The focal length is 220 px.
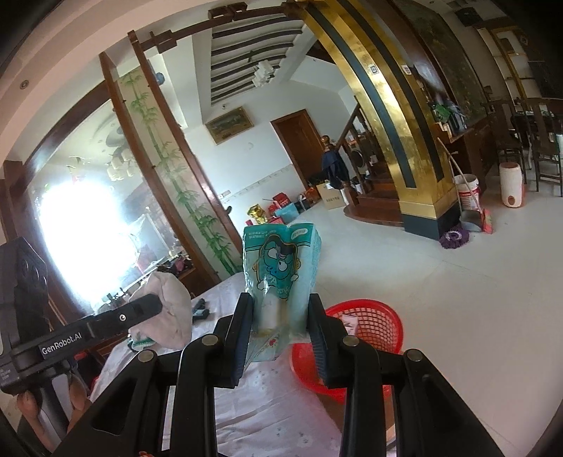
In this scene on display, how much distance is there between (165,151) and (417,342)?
1.830m

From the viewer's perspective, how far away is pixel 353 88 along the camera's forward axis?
56.51 inches

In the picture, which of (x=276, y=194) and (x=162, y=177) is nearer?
(x=162, y=177)

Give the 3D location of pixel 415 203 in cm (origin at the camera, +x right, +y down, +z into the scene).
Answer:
(122.7, -34.8, 162.5)

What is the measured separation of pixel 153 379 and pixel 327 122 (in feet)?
18.728

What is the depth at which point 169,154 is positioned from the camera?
109.8 cm

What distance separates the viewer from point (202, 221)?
124.1 cm

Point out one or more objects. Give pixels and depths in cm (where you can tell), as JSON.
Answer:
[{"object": "teal plastic wrapper", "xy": [282, 267], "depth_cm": 10.8}, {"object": "red mesh basket", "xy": [366, 316]}]

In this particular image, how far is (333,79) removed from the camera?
4013 mm

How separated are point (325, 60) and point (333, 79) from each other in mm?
868

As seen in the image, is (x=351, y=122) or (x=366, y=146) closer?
(x=351, y=122)

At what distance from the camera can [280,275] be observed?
0.108 meters

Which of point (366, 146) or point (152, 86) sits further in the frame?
point (366, 146)

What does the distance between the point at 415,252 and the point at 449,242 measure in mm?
340

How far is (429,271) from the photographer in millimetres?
1324

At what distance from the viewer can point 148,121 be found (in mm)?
1002

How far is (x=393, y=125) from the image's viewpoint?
1.350 metres

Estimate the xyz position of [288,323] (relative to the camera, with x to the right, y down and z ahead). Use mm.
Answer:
(6, 40, 102)
